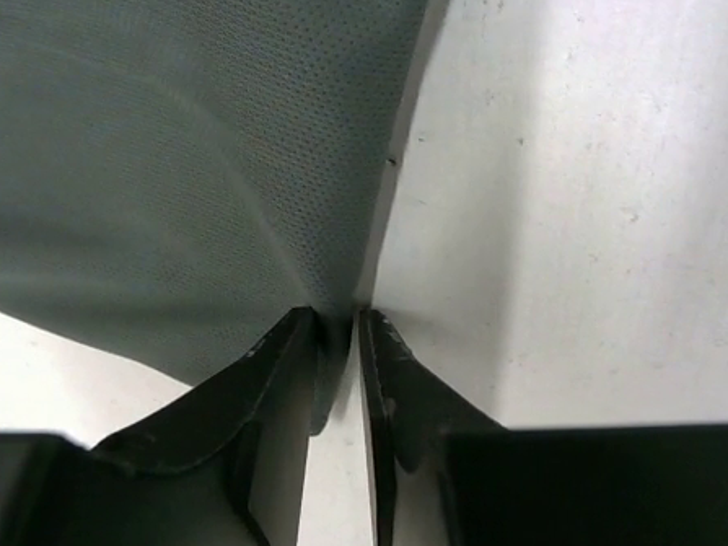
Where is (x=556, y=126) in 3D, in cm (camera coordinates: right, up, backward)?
(3.4, 2.6, -11.3)

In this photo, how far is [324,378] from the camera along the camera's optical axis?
0.514 ft

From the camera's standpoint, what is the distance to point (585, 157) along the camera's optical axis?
0.373 feet

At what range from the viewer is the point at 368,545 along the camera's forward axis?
0.201 m

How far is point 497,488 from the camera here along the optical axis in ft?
0.107

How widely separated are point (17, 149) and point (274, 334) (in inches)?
3.80

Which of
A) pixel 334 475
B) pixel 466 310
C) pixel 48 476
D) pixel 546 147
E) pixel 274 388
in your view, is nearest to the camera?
pixel 48 476

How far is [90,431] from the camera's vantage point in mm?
235

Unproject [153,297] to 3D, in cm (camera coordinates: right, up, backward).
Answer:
(-5.6, -0.6, -16.8)

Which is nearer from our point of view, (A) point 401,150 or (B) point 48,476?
(B) point 48,476

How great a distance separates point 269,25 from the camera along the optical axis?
0.375 ft

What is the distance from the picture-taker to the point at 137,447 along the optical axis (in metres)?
0.071

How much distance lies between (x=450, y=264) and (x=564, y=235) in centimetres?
2.5

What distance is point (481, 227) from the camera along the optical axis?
0.129 metres

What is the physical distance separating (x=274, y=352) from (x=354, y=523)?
109 millimetres

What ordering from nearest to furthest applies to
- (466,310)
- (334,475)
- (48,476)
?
(48,476) → (466,310) → (334,475)

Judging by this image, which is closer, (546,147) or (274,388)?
(274,388)

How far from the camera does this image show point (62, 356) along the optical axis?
0.217 metres

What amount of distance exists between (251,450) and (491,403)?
92 millimetres

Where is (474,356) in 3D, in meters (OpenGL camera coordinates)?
(0.025, -0.019, -0.147)

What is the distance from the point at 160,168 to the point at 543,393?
102 mm

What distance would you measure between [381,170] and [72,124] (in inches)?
3.17

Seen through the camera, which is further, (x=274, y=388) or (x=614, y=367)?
(x=614, y=367)
